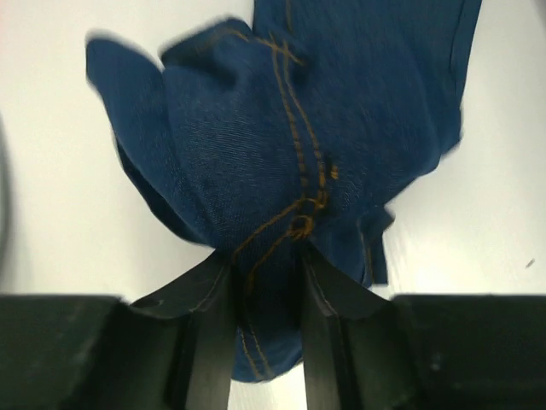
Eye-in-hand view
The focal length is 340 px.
Prompt: Tell me the sideways distance I'd have to cover to line up with the cloth at pixel x=281, y=120. I need it in inches. Tell me briefly.
Response: Around 0.2 inches to the right.

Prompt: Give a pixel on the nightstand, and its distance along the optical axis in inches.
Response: This photo doesn't show any nightstand.

